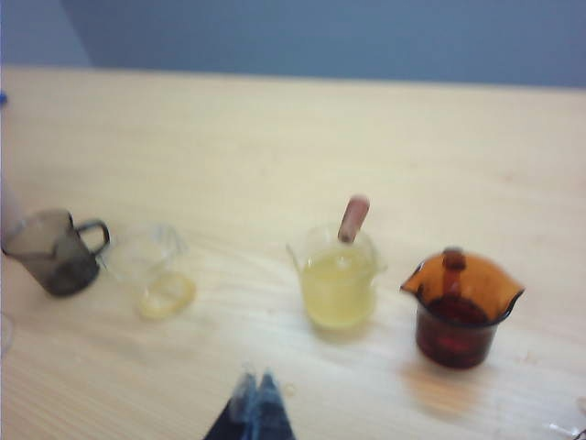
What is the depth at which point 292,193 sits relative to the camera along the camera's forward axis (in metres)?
0.449

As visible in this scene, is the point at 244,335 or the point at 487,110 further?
the point at 487,110

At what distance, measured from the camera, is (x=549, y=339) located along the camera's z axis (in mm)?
290

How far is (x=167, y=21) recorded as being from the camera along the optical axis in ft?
6.719

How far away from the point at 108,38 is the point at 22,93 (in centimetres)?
174.4

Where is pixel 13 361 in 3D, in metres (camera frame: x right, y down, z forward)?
(-0.232, 0.116, 0.339)

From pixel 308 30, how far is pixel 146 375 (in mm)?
1751

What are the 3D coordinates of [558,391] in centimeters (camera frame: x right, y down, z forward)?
(16.4, 11.0, 26.4)

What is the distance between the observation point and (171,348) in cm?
32.7

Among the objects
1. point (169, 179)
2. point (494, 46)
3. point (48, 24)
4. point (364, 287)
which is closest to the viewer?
point (364, 287)

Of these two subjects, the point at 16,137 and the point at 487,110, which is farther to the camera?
the point at 16,137

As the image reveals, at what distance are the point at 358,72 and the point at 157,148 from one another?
147.4cm

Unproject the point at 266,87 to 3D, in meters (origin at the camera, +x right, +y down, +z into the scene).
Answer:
(-0.049, -0.205, 0.652)

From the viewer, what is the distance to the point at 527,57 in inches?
60.47

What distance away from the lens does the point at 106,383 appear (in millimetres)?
313

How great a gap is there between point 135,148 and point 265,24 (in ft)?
4.905

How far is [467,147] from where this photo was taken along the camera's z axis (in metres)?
0.465

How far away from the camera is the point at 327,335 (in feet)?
1.039

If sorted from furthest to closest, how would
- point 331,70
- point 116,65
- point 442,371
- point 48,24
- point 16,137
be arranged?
point 116,65, point 48,24, point 331,70, point 16,137, point 442,371

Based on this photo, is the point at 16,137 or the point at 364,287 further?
the point at 16,137

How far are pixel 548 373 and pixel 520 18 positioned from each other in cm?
155.5

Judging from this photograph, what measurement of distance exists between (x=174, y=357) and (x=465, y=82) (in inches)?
67.39

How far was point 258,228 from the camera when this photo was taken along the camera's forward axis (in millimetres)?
415
